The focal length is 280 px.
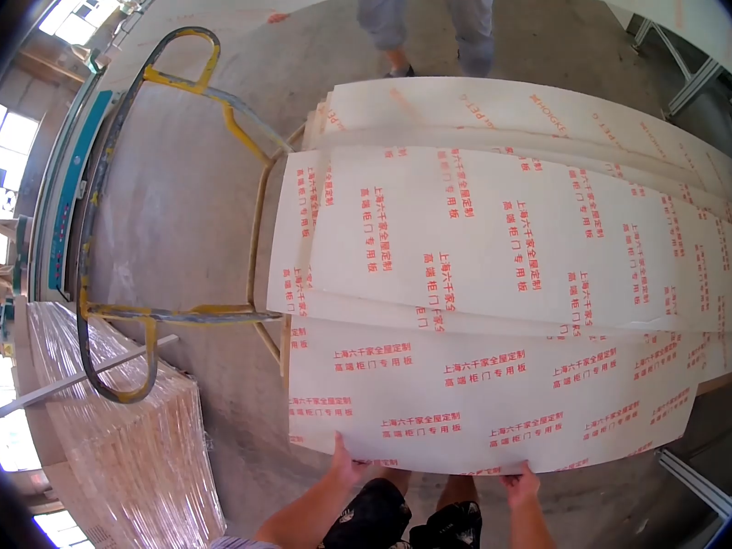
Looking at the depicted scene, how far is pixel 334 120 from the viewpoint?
704mm

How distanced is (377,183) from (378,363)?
15.14 inches

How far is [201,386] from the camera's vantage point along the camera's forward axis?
4.034ft

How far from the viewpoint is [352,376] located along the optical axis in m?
0.608

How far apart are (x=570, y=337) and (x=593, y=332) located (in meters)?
0.060

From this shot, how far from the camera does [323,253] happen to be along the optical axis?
0.593 metres

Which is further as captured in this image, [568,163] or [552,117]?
[552,117]

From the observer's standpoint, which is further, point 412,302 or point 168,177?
point 168,177

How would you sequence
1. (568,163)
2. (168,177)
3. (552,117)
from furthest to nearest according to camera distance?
(168,177) → (552,117) → (568,163)

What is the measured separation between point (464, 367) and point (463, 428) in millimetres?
148

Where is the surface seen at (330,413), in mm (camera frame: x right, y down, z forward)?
(-88, 333, 615)

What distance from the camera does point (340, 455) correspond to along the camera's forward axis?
53.3 cm

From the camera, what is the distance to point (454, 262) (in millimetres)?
513

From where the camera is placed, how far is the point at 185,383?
1.135 meters

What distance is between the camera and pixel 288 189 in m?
0.653

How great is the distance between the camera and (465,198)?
1.691ft

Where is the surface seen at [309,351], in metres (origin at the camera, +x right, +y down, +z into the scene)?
(-0.134, 0.182, 0.640)

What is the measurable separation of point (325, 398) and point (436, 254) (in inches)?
16.55

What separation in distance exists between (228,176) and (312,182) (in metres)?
0.849

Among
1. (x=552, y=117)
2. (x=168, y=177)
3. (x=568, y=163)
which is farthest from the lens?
(x=168, y=177)

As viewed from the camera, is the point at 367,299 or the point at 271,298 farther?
the point at 271,298

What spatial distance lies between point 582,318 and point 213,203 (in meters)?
1.505

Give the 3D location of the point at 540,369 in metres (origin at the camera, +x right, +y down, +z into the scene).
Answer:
(0.367, 0.206, 0.490)
